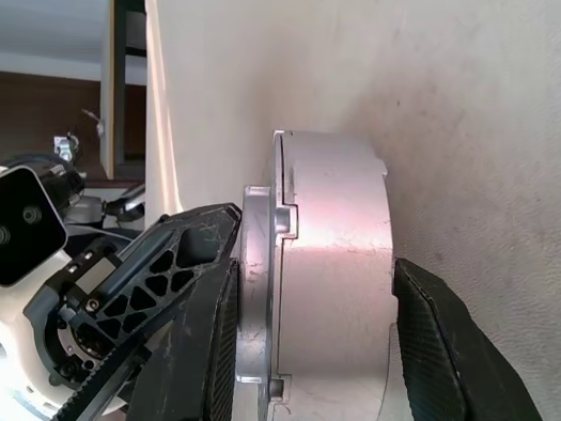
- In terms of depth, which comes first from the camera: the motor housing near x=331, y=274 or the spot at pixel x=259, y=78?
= motor housing near x=331, y=274
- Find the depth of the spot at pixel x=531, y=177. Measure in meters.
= 0.09
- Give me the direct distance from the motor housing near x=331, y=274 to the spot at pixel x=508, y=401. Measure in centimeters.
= 3
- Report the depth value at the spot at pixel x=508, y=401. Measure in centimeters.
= 6
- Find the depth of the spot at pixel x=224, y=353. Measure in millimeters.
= 72
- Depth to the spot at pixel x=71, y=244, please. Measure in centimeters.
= 18
